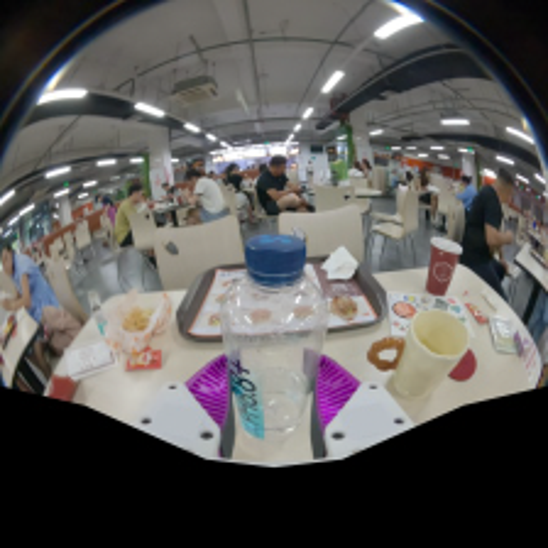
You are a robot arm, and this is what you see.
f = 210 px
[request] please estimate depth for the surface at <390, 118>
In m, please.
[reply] About 4.625 m.
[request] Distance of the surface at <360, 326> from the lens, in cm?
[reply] The surface at <360, 326> sits about 34.8 cm away.
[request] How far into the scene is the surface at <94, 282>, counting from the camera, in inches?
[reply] Maybe 95.1 in.
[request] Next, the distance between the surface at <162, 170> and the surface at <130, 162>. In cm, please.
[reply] Best guess: 144.1 cm.
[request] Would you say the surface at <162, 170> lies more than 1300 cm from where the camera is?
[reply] No
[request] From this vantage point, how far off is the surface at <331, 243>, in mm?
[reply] 733 mm, roughly.
